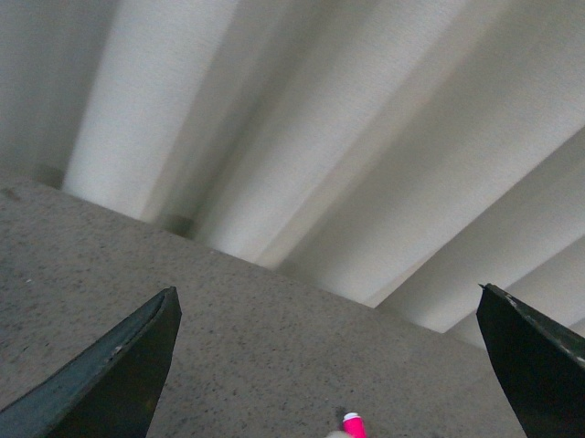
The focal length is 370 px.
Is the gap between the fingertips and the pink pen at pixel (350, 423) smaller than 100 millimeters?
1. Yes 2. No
2
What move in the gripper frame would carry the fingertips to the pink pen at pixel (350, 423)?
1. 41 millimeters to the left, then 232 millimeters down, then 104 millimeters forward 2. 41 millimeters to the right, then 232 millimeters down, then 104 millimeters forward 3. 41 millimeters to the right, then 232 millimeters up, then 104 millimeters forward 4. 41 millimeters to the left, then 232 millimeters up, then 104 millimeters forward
2
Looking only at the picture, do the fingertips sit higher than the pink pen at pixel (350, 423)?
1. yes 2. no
1
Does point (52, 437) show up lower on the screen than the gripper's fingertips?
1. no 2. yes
2
